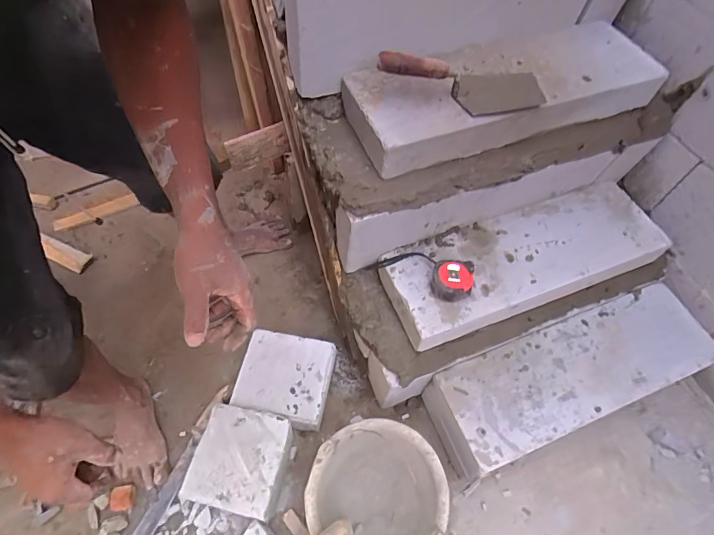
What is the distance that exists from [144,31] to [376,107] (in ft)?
1.333

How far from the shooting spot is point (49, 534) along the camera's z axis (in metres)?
0.830

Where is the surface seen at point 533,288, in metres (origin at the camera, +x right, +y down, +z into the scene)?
(0.362, 0.044, 0.843)

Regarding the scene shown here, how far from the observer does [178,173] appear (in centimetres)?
43.0

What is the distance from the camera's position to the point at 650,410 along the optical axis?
1018 mm

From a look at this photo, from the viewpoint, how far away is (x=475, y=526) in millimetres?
879

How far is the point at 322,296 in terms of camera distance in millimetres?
1141

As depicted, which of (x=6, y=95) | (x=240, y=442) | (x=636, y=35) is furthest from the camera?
(x=636, y=35)

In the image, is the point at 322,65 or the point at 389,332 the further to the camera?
the point at 389,332

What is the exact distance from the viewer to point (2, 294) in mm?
542

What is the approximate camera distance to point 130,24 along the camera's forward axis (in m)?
0.401

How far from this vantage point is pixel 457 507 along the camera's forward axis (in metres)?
0.898

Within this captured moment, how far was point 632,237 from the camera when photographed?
946 millimetres

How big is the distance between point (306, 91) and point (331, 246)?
0.312 metres

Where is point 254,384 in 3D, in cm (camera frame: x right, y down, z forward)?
(-23.2, 26.6, 93.4)

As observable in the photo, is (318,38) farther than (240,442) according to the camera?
No

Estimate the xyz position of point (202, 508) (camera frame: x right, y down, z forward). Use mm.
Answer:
(-322, 503, 858)

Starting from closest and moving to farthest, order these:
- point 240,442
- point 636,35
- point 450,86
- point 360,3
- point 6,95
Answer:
point 6,95 < point 360,3 < point 450,86 < point 240,442 < point 636,35

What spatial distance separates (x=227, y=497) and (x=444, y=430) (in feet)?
1.548

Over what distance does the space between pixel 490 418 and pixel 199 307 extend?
0.635 m

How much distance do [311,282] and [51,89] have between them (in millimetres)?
747

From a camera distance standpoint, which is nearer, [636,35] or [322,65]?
[322,65]

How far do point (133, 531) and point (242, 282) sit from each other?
723 millimetres
